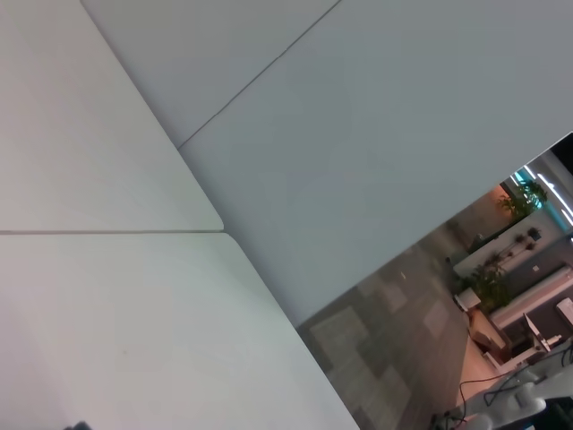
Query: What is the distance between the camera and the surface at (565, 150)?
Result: 570.5 centimeters.
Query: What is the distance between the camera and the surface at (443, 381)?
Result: 360.0 centimeters.
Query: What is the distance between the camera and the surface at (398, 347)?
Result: 334.3 centimeters.
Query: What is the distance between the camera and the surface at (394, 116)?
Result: 82.9 centimeters.
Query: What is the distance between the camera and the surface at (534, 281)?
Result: 579.3 centimeters.
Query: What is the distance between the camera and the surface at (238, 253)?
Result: 89.4 centimeters.
